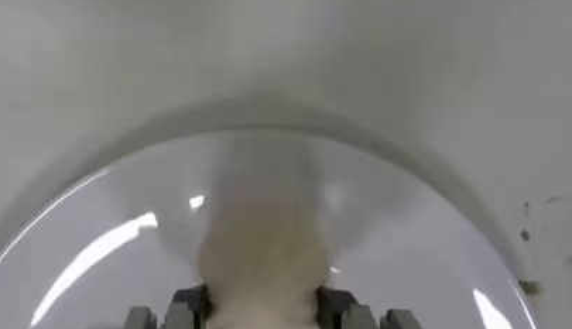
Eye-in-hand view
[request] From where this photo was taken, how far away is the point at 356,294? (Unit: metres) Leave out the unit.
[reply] 0.254
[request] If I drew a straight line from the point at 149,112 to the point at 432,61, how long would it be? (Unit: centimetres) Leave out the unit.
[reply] 16.4
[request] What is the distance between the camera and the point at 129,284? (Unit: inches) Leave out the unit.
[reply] 9.2
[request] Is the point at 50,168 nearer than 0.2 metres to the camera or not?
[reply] no
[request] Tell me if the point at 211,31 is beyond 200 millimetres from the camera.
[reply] yes
